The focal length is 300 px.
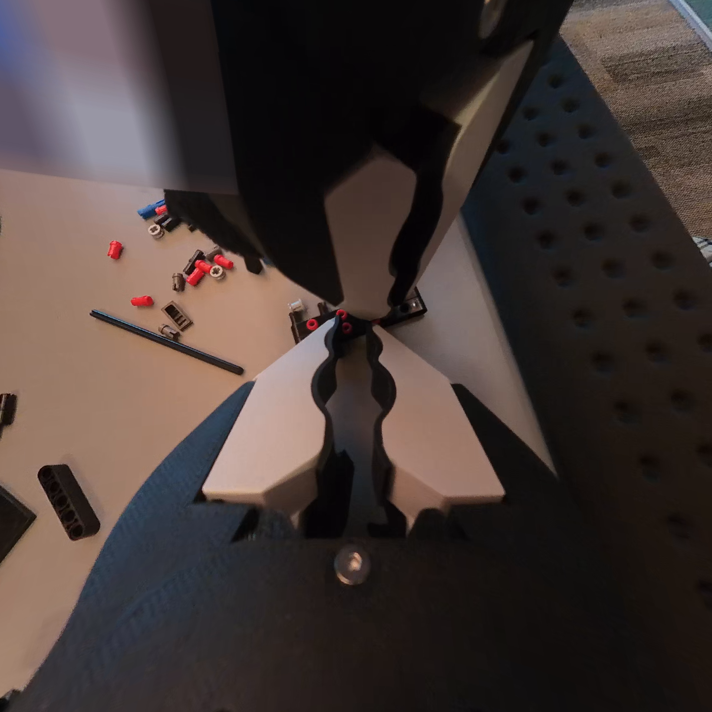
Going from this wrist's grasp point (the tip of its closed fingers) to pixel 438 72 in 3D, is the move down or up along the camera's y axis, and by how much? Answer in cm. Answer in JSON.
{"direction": "up", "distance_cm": 2.7}

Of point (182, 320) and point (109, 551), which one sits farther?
point (182, 320)

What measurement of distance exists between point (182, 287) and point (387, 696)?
18.9 cm

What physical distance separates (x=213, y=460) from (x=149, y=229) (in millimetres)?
178

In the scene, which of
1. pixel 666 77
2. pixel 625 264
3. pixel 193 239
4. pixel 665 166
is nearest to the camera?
pixel 625 264

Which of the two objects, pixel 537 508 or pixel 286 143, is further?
pixel 537 508

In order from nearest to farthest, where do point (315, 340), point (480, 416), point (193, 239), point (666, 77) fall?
point (480, 416), point (315, 340), point (193, 239), point (666, 77)

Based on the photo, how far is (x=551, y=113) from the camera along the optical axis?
6.94 inches

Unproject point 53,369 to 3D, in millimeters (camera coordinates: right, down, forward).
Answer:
(-164, 7, 163)

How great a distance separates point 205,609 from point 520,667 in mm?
44

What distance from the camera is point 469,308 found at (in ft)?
0.54

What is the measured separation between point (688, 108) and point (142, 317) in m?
1.94

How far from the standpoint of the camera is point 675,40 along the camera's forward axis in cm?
125.7

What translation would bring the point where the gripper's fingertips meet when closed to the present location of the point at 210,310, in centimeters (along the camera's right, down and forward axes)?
(-8.3, -1.0, 1.8)

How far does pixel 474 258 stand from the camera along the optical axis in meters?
0.17

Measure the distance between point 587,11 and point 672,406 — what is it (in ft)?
7.11

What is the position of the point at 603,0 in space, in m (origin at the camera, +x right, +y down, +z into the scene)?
(1.117, -1.607, 1.349)

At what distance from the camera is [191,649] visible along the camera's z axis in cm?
4.1

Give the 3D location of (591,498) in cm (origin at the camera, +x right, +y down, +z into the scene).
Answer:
(9.7, 5.9, 12.3)

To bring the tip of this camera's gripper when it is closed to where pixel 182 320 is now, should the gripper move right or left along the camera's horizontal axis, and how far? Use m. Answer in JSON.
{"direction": "left", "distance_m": 0.096}

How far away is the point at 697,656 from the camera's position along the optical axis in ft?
0.34

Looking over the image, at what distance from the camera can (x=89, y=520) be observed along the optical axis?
0.14m

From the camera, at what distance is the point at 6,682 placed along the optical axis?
12.3 centimetres

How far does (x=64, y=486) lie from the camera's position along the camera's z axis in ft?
0.45

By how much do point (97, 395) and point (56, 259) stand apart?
0.10m

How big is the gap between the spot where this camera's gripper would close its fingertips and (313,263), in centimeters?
8.9

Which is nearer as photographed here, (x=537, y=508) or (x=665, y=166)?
(x=537, y=508)
